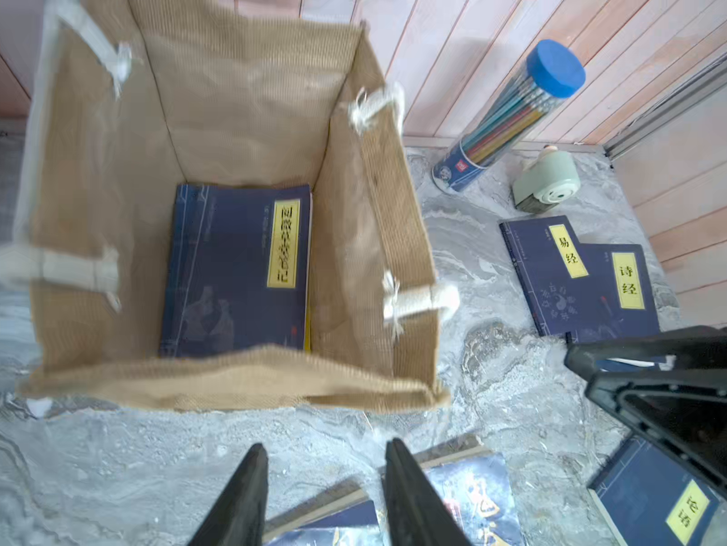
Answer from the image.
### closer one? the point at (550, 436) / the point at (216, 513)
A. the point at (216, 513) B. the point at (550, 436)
A

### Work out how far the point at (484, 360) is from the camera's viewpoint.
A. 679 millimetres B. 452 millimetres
B

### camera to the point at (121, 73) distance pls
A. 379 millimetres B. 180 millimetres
B

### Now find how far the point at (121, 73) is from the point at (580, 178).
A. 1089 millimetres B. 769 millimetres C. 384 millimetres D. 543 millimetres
B

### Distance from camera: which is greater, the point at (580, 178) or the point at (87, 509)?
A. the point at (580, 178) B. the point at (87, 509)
A

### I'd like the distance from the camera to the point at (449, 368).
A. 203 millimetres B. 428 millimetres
B

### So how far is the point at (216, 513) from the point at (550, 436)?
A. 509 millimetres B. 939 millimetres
A

